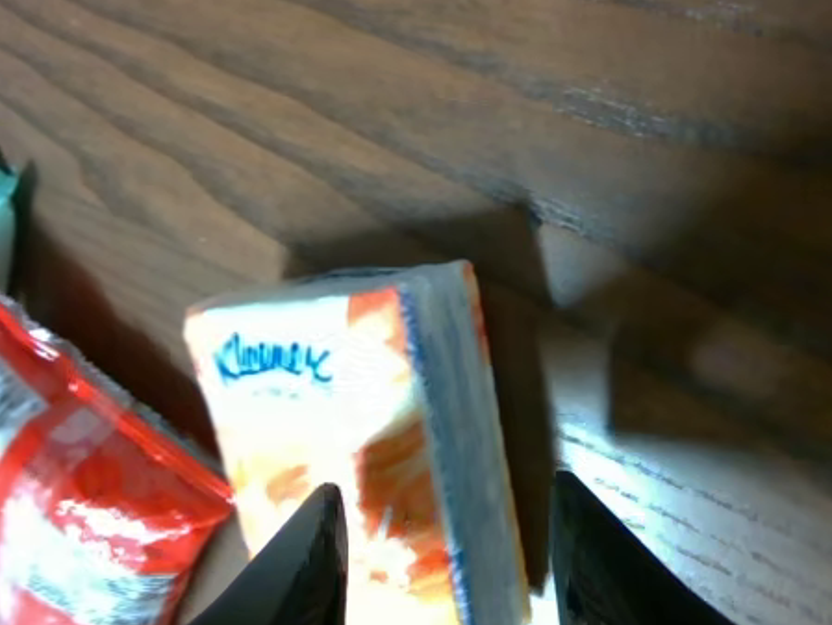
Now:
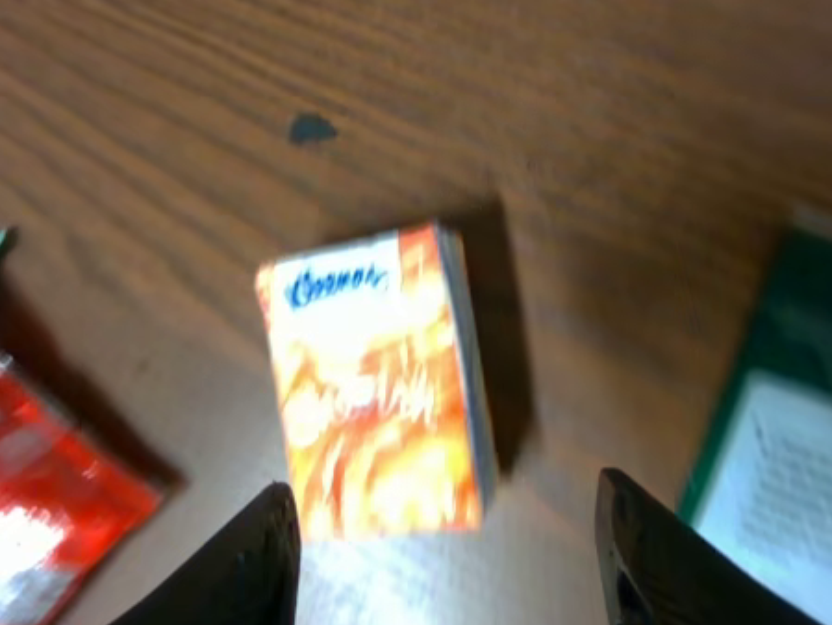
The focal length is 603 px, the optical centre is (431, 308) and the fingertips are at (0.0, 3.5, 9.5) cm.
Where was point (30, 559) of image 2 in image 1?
[123, 558]
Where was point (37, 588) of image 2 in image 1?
[137, 590]
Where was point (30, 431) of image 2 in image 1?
[88, 413]
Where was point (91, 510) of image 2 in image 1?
[173, 501]
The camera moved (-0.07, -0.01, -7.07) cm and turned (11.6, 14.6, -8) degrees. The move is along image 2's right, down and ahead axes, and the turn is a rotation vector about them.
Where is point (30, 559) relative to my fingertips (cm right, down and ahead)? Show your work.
In image 1: (123, 558)
Lens distortion: small
Without the rotation = (123, 558) rotated by (-11.6, -14.6, 8) degrees = (-222, 717)
Parallax in x = -222 - 30 = -252 px
Pixels from centre = -222 - 431 = -653 px
Depth = (focal length * move right - pixels from centre * move ahead) / parallax = (603 * (-0.07) - (-653) * (-7.07)) / (-252) = (-42.21 - 4616.71) / (-252) = -4658.92 / (-252) = 18.5 cm
Right of the camera ≈ -12.5 cm
Down from the camera ≈ 7.8 cm
From the fingertips = (right, down, depth) - fingertips = (-12.5, 7.8, 18.5) - (0.0, 3.5, 9.5) = (-12.5, 4.3, 9.0) cm
Between the fingers? no
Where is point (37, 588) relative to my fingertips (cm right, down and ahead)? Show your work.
In image 1: (137, 590)
Lens distortion: small
Without the rotation = (137, 590) rotated by (-11.6, -14.6, 8) degrees = (-214, 765)
Parallax in x = -214 - 37 = -251 px
Pixels from centre = -214 - 431 = -645 px
Depth = (focal length * move right - pixels from centre * move ahead) / parallax = (603 * (-0.07) - (-645) * (-7.07)) / (-251) = (-42.21 - 4560.15) / (-251) = -4602.36 / (-251) = 18.3 cm
Right of the camera ≈ -12.1 cm
Down from the camera ≈ 8.6 cm
From the fingertips = (right, down, depth) - fingertips = (-12.1, 8.6, 18.3) - (0.0, 3.5, 9.5) = (-12.1, 5.1, 8.8) cm
Between the fingers? no
